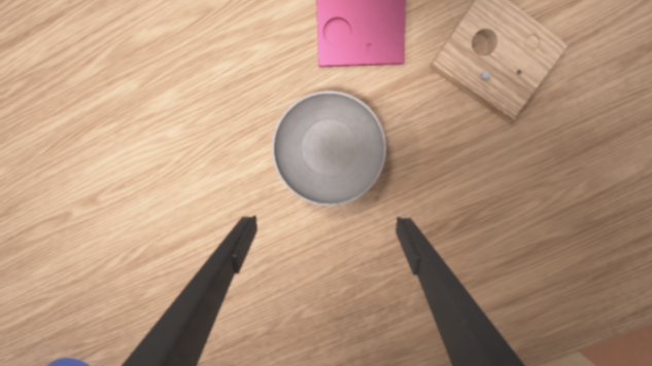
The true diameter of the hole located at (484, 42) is 3 cm.
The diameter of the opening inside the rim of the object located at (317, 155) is 12 cm.
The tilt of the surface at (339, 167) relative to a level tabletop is 1 deg.
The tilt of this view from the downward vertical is 10 deg.
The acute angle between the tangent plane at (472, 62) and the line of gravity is 90 deg.
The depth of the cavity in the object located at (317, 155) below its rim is 4 cm.
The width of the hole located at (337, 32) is 3 cm.
